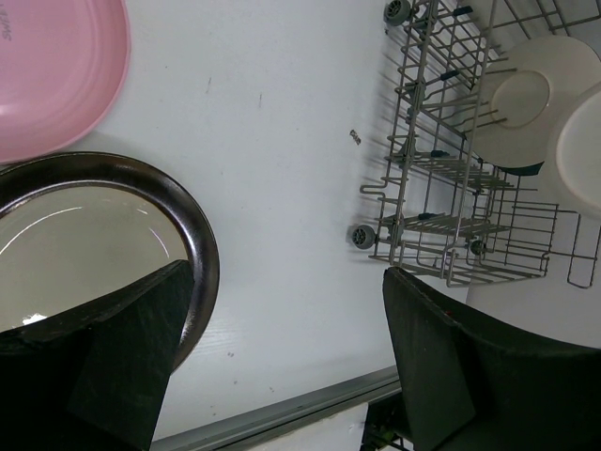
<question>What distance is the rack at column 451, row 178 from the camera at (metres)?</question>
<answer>It's 0.688 m away.</answer>
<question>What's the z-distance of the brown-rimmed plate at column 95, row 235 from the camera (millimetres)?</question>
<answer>Depth: 304 mm.</answer>
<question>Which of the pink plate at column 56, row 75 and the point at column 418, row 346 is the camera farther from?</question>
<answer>The pink plate at column 56, row 75 is the farther one.</answer>
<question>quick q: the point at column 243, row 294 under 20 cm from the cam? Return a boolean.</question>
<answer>false</answer>
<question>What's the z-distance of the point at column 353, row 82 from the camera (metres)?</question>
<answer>I'd estimate 0.511 m.</answer>
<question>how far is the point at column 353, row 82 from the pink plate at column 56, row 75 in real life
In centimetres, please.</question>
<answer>It comes to 36.0 cm.</answer>
